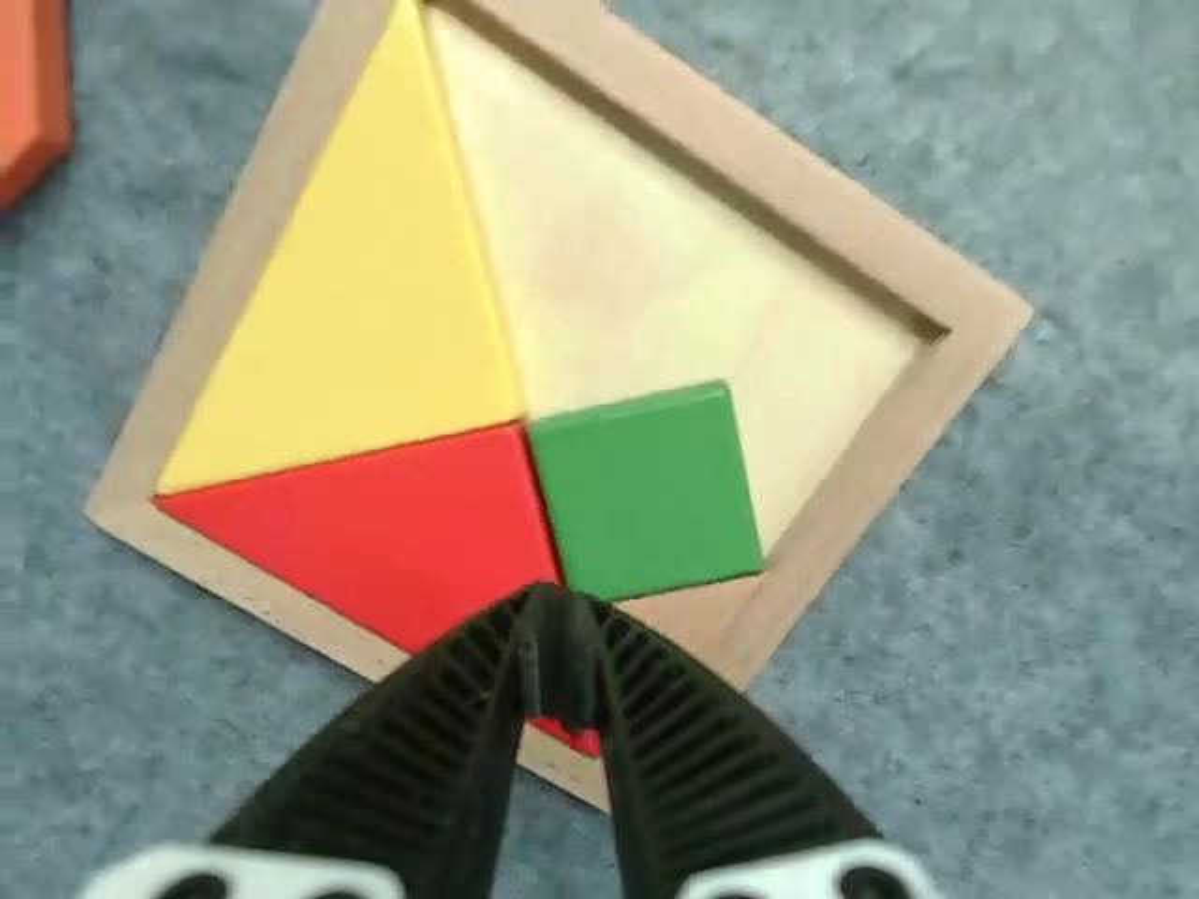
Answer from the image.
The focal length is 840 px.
Operator: Numbering them 1 and 2 from the left in this photo, which gets number 1, the red triangle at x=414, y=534 or the green square block at x=643, y=476?
Robot: the red triangle
Operator: In this photo, which edge of the red triangle faces toward the green square block at x=643, y=476: right or left?
Robot: right
